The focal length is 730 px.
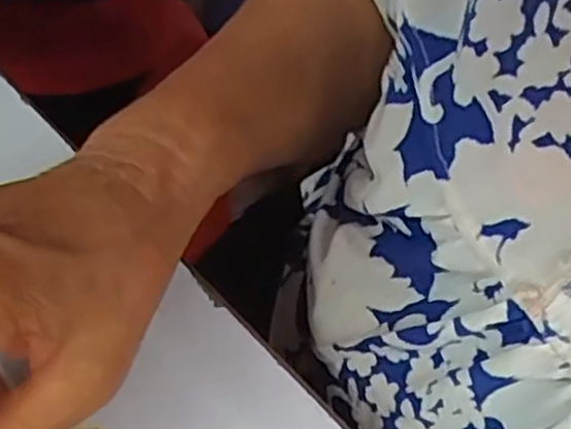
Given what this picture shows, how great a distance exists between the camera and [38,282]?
197 millimetres

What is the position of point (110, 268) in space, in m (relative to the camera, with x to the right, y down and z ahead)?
(-0.052, 0.016, 0.216)

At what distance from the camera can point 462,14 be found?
26.2 centimetres

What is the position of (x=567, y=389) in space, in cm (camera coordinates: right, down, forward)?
(8.5, 5.4, 23.9)

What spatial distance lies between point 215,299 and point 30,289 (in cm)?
11.1

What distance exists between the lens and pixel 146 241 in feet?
0.743

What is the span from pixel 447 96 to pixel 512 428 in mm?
112

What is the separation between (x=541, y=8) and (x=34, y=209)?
0.160 metres

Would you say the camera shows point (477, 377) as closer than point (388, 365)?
Yes

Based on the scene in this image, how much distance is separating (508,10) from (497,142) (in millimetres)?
39

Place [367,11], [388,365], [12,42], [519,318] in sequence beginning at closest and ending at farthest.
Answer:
[519,318] → [388,365] → [367,11] → [12,42]

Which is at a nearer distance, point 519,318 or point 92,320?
point 92,320

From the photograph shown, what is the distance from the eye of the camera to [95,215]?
21.9 centimetres

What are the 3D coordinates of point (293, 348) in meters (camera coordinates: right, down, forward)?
(0.004, 0.072, 0.394)

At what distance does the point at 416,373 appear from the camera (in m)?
0.284

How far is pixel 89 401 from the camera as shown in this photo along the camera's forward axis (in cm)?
21.3

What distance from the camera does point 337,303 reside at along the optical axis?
1.014ft

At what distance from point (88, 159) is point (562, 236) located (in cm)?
15.1

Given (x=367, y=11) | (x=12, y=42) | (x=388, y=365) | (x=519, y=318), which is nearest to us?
(x=519, y=318)

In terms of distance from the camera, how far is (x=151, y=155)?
0.245 metres

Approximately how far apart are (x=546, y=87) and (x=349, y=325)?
11.3cm

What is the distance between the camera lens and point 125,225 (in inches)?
8.74

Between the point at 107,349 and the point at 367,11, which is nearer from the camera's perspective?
the point at 107,349
